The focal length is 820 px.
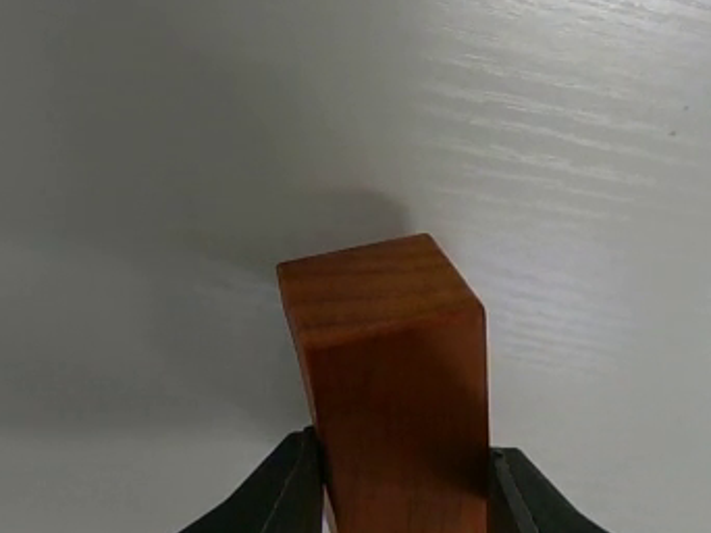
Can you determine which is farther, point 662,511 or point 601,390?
point 662,511

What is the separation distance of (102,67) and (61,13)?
0.010 m

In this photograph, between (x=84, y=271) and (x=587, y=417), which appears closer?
(x=84, y=271)

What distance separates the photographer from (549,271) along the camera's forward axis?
16.8cm

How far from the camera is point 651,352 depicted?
7.07 inches

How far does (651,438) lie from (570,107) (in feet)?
0.288

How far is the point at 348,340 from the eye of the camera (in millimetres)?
126

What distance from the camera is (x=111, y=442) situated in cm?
18.3

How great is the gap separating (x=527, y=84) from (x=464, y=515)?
0.260ft

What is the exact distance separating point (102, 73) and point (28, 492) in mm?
100

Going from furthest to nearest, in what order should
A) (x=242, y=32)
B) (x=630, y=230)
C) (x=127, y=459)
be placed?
1. (x=127, y=459)
2. (x=630, y=230)
3. (x=242, y=32)

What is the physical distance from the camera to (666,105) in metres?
0.152

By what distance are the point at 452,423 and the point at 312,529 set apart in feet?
0.095

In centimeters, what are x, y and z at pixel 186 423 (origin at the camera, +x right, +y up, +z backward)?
(-3.7, -3.5, -18.1)

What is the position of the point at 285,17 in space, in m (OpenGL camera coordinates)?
(-0.011, 0.041, -0.142)

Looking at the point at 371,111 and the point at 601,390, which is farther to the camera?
the point at 601,390

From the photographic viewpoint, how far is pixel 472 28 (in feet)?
0.473

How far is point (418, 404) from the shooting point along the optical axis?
5.22 inches

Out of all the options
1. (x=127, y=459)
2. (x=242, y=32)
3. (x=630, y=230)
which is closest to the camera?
(x=242, y=32)

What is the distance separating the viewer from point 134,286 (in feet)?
0.540

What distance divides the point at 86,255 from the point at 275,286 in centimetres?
3.6

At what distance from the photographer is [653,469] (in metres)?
0.197

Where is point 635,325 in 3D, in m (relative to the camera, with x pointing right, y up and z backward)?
(0.062, -0.013, -0.176)
